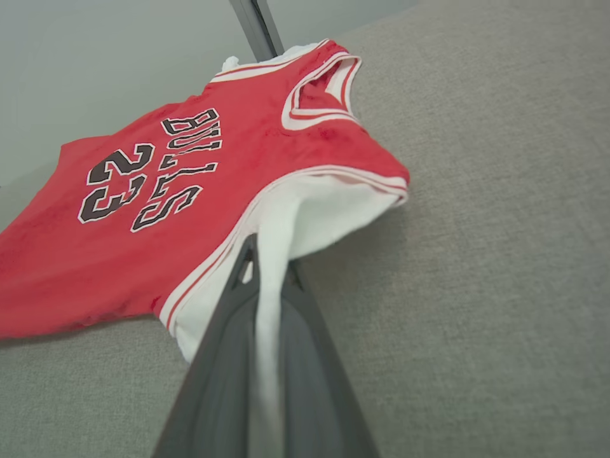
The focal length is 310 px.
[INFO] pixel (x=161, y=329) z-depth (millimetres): 181
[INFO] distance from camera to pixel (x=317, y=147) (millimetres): 197
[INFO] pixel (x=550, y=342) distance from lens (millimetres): 126
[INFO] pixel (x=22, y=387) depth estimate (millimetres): 190
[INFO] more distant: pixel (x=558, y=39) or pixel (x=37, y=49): pixel (x=37, y=49)
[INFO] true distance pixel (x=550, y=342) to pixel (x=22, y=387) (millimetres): 305
